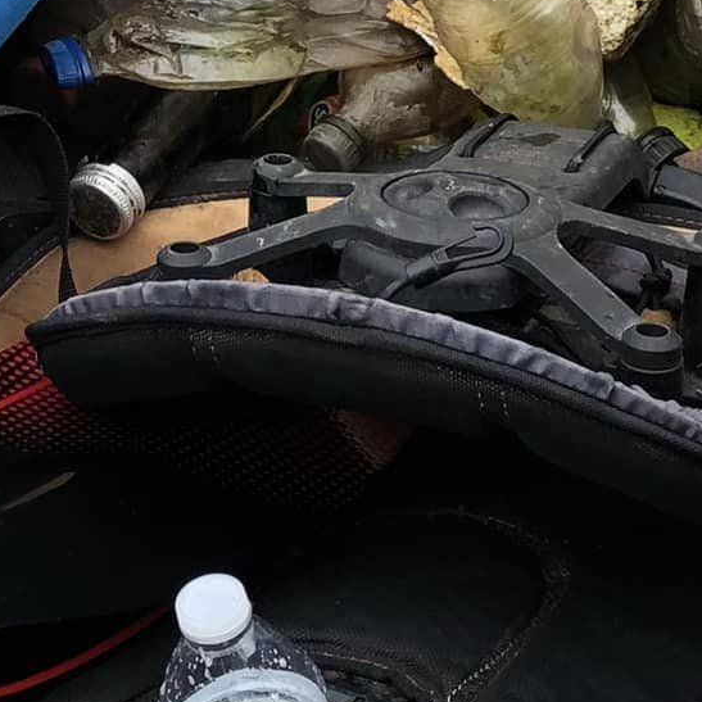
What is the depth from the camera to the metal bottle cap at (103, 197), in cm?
247.9
